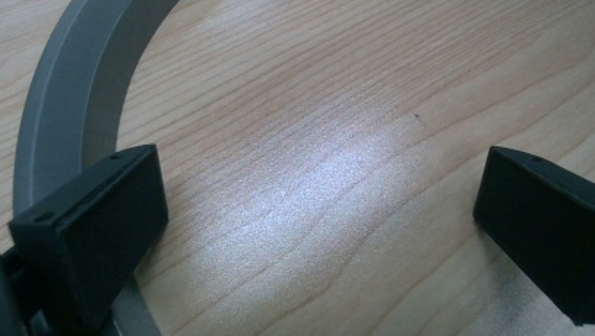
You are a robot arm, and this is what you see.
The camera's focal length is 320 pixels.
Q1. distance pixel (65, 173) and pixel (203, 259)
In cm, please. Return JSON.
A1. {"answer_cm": 4.2}

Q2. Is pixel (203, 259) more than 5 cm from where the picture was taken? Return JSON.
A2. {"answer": true}

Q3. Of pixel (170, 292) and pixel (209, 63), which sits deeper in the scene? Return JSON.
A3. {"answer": "pixel (209, 63)"}

